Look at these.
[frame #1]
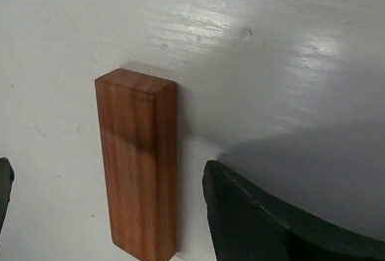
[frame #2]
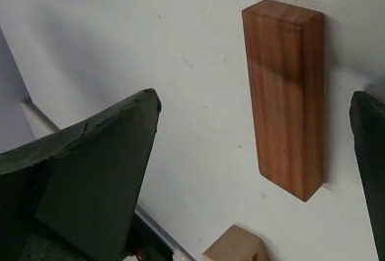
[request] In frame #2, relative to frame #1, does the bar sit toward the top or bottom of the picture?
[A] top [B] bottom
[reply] [A]
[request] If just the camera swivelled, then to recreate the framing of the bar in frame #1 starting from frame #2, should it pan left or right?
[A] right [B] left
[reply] [A]
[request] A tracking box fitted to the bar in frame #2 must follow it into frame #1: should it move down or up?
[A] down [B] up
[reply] [A]
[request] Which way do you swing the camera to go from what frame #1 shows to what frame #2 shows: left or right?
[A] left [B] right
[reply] [A]
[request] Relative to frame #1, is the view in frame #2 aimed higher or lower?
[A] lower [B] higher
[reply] [A]
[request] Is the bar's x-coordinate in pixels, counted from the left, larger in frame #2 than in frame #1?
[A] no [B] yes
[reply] [B]
